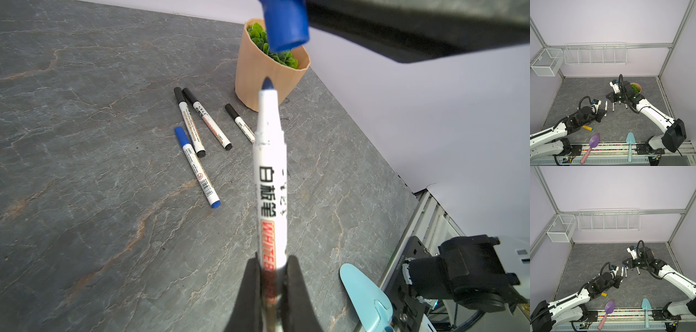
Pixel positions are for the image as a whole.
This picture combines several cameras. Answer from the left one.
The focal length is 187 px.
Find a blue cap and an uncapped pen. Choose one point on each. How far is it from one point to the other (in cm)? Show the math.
Blue cap: pixel (286, 25), depth ~ 5.6 cm
Uncapped pen: pixel (269, 177), depth ~ 6.9 cm
Difference in the image plane ~ 4.4 cm
Depth difference = 6.9 - 5.6 = 1.3 cm
Total distance = sqrt(difference in the image plane**2 + depth difference**2) = sqrt(4.4**2 + 1.3**2) = 4.6 cm
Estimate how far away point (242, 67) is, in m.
0.349
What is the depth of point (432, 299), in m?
0.339
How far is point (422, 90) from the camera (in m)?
0.502
